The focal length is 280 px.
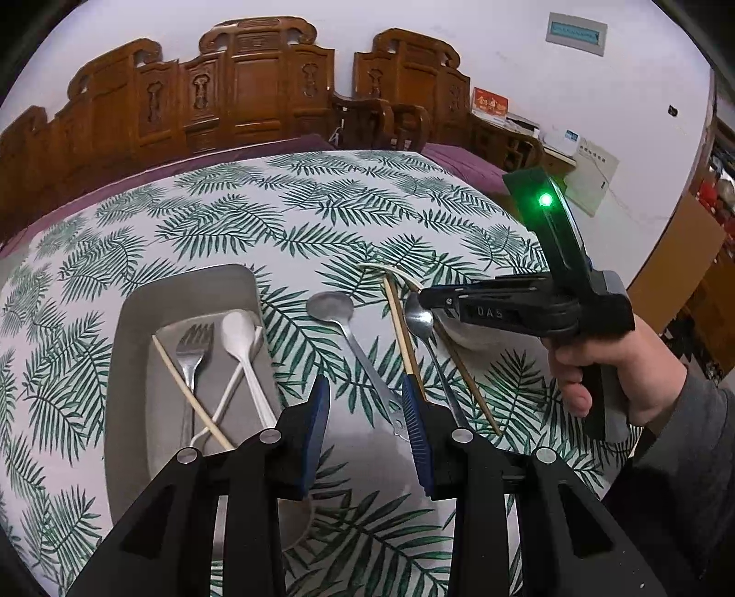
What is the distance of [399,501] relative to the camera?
157 millimetres

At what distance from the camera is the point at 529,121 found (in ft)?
4.366

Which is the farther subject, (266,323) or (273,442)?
(266,323)

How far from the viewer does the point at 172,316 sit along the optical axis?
0.711 feet

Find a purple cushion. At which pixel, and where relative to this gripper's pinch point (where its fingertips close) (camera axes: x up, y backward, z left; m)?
(465, 161), offset (0.688, -0.915, -0.424)

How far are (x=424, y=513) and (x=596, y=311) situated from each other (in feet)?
0.562

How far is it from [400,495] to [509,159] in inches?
58.38

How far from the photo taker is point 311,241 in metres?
0.336

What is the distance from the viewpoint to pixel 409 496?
6.31 inches

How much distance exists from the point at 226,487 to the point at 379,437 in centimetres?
14.2

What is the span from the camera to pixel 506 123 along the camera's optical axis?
1.321m

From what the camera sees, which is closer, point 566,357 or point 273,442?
point 273,442

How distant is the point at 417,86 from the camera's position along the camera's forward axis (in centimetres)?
109.2

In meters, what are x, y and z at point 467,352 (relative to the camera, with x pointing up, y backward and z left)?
(-0.037, -0.251, -0.094)

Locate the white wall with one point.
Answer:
(505, 47)

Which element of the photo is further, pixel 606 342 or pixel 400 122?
pixel 400 122

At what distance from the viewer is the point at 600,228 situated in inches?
47.46

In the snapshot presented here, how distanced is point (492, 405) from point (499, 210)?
0.431 metres

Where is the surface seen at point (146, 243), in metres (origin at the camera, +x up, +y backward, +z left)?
(0.099, -0.305, 0.316)
